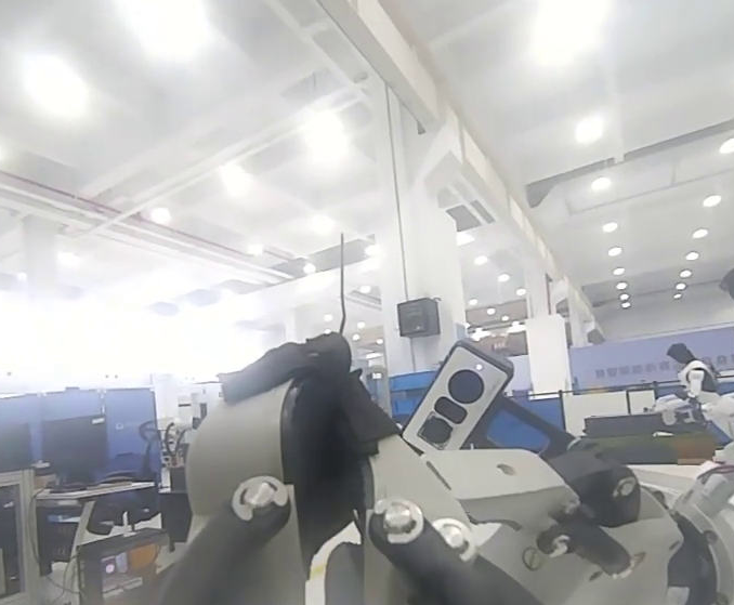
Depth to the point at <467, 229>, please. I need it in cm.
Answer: 1272 cm
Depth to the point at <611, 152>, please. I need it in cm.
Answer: 1146 cm
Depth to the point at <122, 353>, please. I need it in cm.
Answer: 1015 cm
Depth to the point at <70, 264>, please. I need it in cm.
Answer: 1111 cm
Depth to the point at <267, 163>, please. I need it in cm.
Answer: 1062 cm
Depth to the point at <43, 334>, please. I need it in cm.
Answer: 986 cm
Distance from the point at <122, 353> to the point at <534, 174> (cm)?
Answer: 1003 cm
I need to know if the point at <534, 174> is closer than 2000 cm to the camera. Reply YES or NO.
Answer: YES
